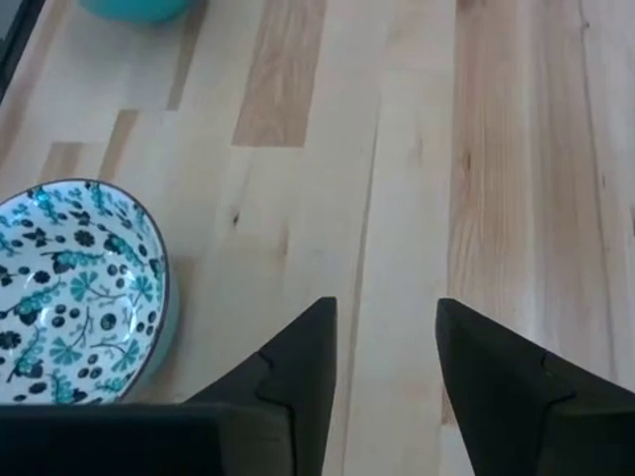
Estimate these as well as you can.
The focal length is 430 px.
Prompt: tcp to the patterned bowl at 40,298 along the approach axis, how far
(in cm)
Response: 10.8 centimetres

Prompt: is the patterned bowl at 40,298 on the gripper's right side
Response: no

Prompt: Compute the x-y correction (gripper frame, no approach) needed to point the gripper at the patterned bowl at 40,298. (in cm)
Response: 17.5 centimetres left / 5.3 centimetres down

